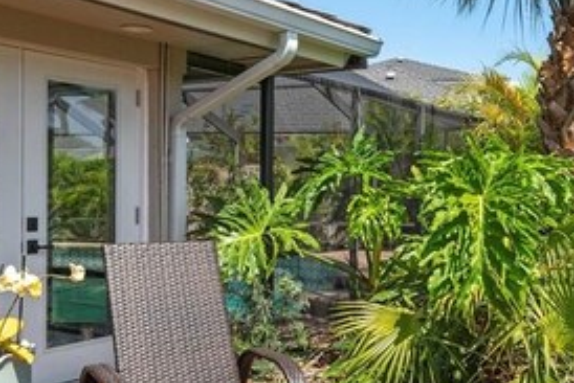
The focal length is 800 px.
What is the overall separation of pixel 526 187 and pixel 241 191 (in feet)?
8.97

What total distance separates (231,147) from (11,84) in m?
3.35

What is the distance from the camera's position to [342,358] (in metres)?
6.07

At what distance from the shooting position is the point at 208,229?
22.8 ft

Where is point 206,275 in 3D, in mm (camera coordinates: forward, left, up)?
(4270, 424, -447)

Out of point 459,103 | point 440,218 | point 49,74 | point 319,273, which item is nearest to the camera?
point 440,218

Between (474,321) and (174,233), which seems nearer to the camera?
(474,321)

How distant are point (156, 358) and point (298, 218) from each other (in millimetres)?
3008

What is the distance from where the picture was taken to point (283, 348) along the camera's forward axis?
22.3ft

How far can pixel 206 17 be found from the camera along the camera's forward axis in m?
5.42

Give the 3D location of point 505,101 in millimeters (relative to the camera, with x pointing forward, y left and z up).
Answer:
(11417, -3133, 1279)

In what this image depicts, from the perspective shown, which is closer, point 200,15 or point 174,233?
point 200,15

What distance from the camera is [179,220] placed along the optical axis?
6.75m

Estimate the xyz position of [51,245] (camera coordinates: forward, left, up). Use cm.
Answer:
(583, 168, -40)

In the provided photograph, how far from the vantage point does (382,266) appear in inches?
244

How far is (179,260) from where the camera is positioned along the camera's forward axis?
4.22 metres

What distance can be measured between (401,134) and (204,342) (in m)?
6.93

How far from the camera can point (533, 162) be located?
16.3 ft

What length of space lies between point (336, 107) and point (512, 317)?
580cm

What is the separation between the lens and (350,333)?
5.41 metres

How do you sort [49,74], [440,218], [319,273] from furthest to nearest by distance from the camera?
[319,273] → [49,74] → [440,218]

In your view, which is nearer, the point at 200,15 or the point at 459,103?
the point at 200,15

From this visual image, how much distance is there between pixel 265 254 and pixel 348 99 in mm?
4286
